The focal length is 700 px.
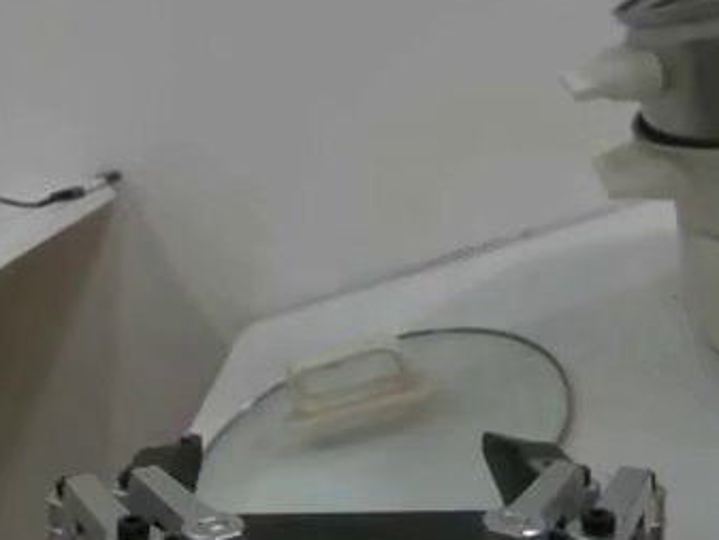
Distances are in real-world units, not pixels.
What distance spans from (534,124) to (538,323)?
0.817 feet

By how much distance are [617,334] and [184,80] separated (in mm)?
498

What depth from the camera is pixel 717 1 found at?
32.1cm

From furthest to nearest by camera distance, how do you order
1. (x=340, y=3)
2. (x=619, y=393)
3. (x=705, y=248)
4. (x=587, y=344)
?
(x=340, y=3) > (x=587, y=344) > (x=619, y=393) > (x=705, y=248)

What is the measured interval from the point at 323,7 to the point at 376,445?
0.45m

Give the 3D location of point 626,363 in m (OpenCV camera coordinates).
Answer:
(0.177, 0.063, 0.479)

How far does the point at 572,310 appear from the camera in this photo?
575mm

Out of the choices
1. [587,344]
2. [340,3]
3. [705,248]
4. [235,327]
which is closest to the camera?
[705,248]

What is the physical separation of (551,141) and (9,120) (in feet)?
1.95

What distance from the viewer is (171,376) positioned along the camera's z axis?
0.86 meters

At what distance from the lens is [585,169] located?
74.4 centimetres

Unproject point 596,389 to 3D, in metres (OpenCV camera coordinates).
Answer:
(0.152, 0.077, 0.464)

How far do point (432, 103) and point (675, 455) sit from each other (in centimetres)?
45.0

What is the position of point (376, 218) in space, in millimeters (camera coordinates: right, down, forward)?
(17, -56, 776)

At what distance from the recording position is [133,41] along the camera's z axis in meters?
0.73

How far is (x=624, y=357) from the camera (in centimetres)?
48.8

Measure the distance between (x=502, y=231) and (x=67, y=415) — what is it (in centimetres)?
59.5

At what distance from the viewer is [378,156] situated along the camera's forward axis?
75.3 centimetres

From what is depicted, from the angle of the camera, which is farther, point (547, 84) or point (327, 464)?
point (547, 84)

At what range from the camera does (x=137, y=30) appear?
2.378ft

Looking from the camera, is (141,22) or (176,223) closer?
(141,22)

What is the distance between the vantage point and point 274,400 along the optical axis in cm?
59.7

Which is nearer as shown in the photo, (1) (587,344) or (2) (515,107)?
(1) (587,344)
